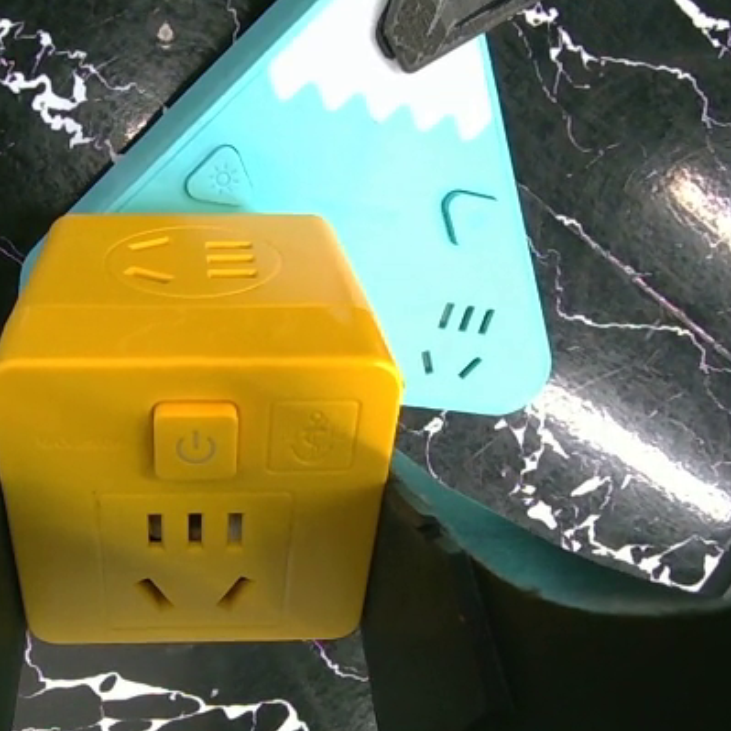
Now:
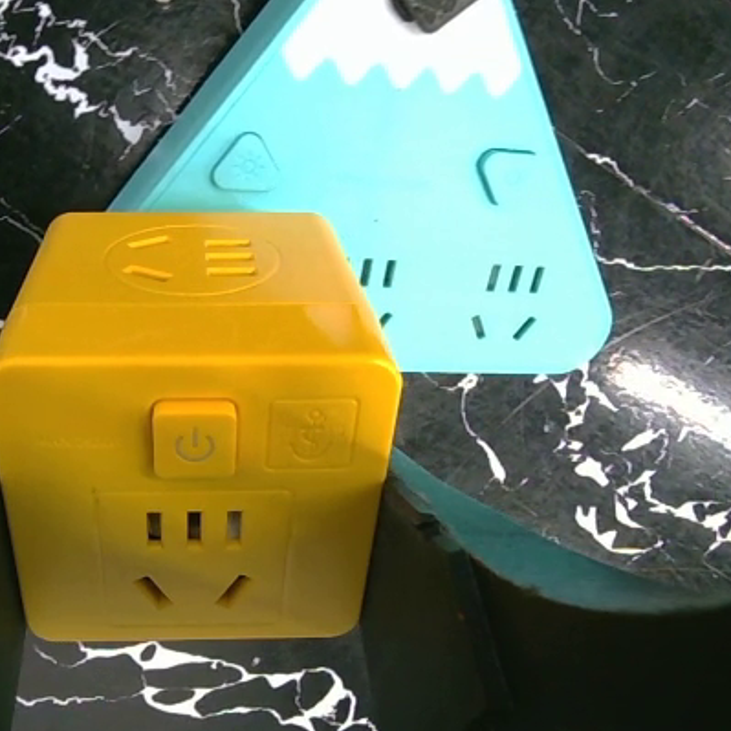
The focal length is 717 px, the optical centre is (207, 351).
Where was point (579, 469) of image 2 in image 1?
[531, 512]
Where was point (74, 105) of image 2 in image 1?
[69, 135]
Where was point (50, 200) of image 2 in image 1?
[37, 228]
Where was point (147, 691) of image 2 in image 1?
[104, 722]
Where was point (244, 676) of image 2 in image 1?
[202, 708]
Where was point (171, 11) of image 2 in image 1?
[172, 50]
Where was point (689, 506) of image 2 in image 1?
[628, 549]
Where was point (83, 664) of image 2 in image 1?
[41, 694]
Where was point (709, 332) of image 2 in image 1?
[655, 387]
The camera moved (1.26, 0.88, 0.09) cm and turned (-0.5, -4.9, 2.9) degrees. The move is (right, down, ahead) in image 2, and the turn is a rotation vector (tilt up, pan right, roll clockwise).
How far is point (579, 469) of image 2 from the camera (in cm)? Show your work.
In image 1: (531, 512)
Lens distortion: small
Corrected for the turn = (531, 512) rotated by (0.5, 4.9, -2.9) degrees = (615, 494)
Disparity in x = 615 − 579 = 36 px
Pixels from centre = 615 − 207 = 408 px
Depth = (focal length × move right − pixels from centre × move ahead) / disparity = (717 × 1.26 − 408 × 0.09) / 36 = (903.42 − 36.72) / 36 = 866.7 / 36 = 24.1 cm
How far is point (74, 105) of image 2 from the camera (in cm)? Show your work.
In image 1: (69, 135)
Lens distortion: small
Corrected for the turn = (69, 135) rotated by (0.5, 4.9, -2.9) degrees = (121, 137)
Disparity in x = 121 − 74 = 47 px
Pixels from centre = 121 − 207 = -86 px
Depth = (focal length × move right − pixels from centre × move ahead) / disparity = (717 × 1.26 − (-86) × 0.09) / 47 = (903.42 − (-7.74)) / 47 = 911.16 / 47 = 19.4 cm
